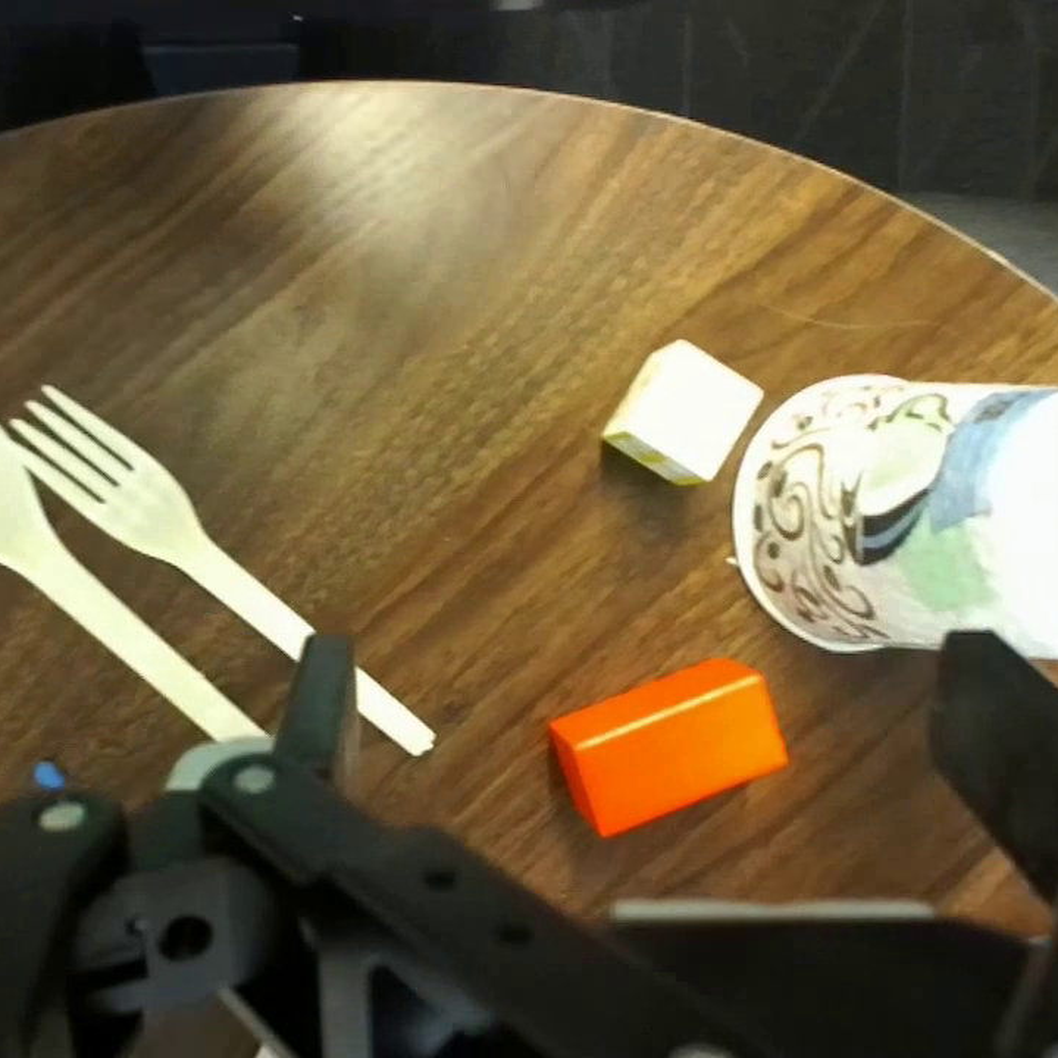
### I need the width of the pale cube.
1.3 inches.

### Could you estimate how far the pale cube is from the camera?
11.8 inches.

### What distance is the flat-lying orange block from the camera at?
12.1 inches.

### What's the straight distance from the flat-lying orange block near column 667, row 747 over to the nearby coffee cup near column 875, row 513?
3.4 inches.

